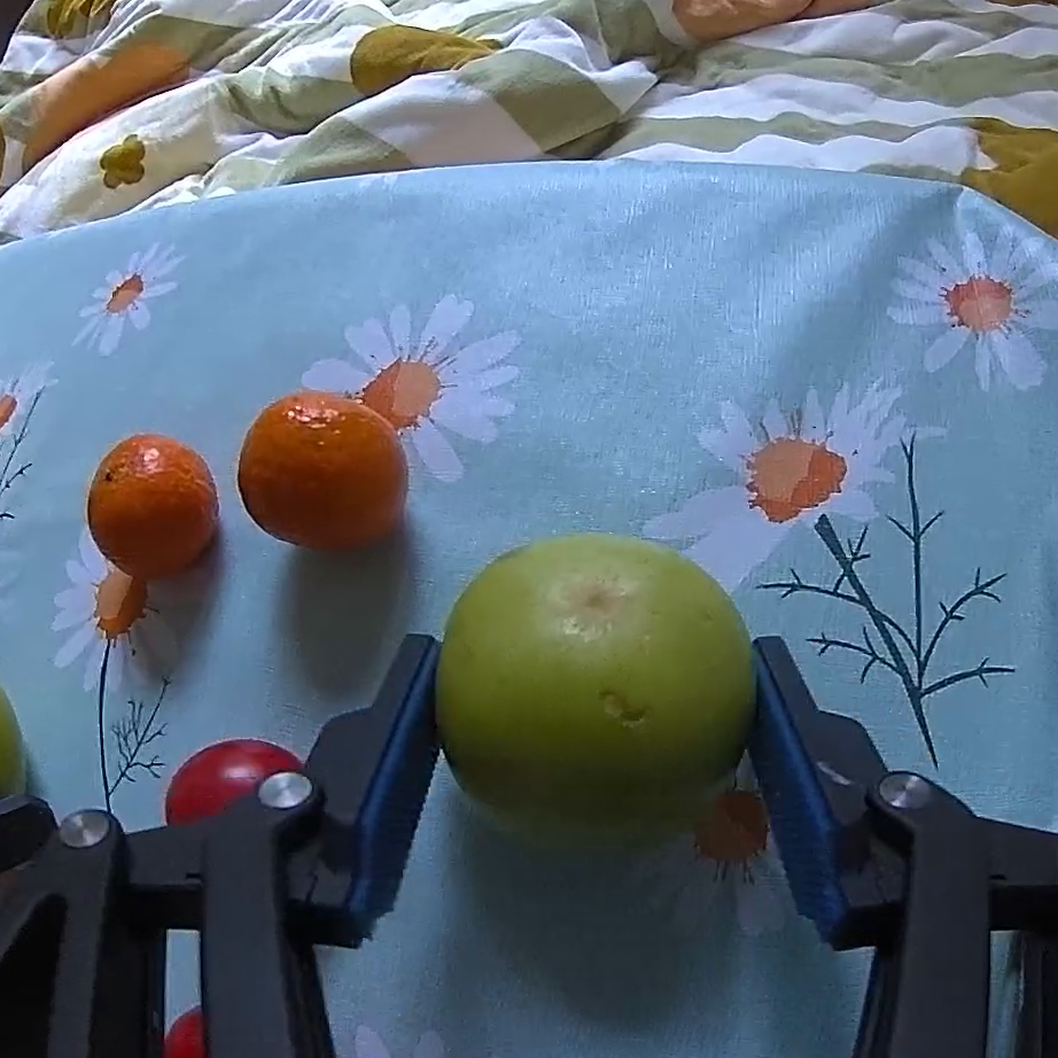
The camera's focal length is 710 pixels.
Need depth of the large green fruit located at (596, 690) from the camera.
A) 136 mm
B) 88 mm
B)
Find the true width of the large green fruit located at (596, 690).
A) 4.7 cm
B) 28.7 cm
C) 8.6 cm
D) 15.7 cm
A)
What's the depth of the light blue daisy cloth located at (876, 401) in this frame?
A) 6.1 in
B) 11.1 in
A)
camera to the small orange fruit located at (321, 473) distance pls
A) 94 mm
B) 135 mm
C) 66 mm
B)
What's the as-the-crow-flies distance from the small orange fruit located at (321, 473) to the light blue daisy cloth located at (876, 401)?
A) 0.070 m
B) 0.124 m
B)
